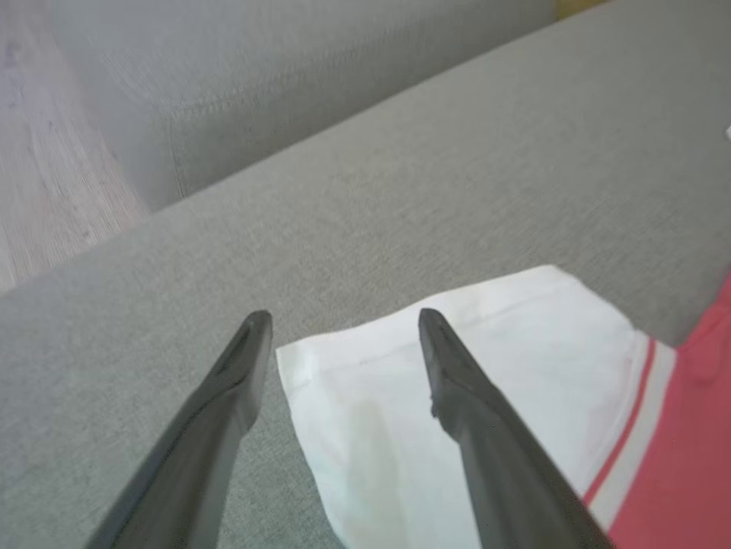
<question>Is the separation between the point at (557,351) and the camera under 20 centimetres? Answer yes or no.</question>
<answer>Yes.</answer>
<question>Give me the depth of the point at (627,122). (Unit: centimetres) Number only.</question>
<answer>26.1</answer>
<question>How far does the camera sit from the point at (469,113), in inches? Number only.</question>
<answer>10.4</answer>
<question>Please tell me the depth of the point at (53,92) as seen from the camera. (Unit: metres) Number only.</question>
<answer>0.833</answer>
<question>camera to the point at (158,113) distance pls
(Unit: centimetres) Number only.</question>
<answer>31.7</answer>
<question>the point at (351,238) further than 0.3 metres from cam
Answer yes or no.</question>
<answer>No.</answer>
